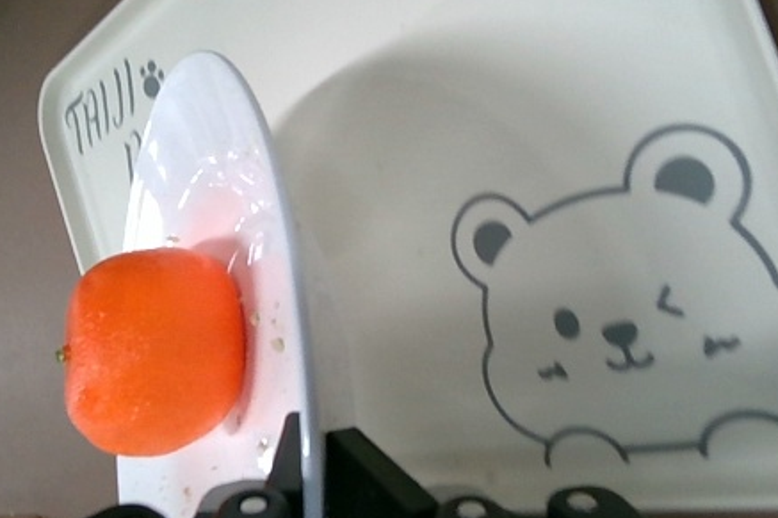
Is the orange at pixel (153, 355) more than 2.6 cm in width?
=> yes
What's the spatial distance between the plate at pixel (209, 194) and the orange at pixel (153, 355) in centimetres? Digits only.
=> 5.3
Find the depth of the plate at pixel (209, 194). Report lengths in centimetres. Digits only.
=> 22.4
